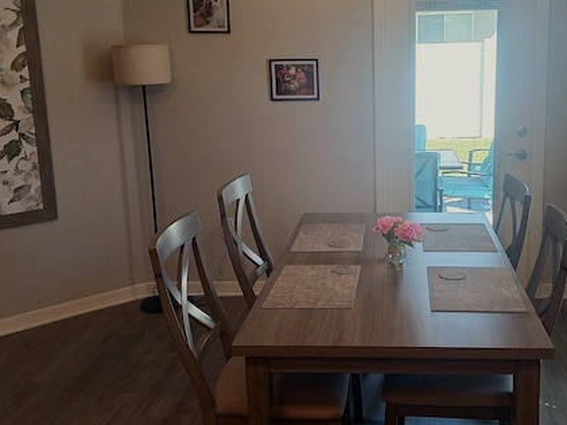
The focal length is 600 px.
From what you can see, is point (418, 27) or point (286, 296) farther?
point (418, 27)

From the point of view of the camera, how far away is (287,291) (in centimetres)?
205

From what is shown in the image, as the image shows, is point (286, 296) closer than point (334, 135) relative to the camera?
Yes

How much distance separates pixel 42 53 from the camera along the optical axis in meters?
3.50

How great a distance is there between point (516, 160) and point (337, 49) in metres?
1.29

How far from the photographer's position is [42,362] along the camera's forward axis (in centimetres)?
330

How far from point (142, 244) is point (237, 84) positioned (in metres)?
1.24

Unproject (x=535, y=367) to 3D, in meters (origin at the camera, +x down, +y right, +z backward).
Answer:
(0.43, 0.70, -1.63)

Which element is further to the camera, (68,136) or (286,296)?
(68,136)

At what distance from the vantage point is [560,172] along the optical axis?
3469mm

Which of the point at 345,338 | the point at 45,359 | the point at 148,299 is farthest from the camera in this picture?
the point at 148,299

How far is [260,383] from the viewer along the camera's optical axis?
1.79 meters

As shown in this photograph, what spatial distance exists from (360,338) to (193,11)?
2592 millimetres

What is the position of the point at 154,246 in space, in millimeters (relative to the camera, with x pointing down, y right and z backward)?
(101, -388, -1866)

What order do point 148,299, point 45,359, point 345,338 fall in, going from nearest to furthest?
point 345,338 → point 45,359 → point 148,299

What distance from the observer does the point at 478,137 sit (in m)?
3.55

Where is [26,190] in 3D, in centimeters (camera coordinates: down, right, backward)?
(-14, -148, -360)

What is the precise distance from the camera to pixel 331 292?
2.02 metres

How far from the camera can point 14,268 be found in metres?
3.66

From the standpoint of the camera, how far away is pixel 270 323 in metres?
1.84

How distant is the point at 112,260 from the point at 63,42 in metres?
1.37

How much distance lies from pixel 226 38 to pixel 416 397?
8.19ft

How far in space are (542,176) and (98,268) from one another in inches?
111
